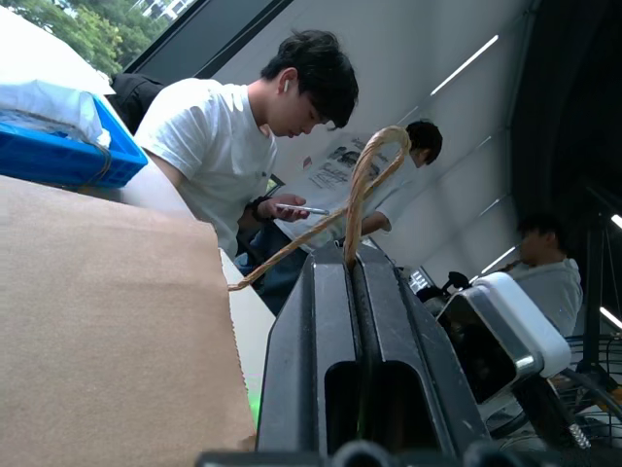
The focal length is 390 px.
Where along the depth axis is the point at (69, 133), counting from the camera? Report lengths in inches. About 16.0 inches.
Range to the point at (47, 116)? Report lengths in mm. About 373 millimeters.
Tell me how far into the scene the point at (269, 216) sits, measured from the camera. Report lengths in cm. About 108.8 centimeters.
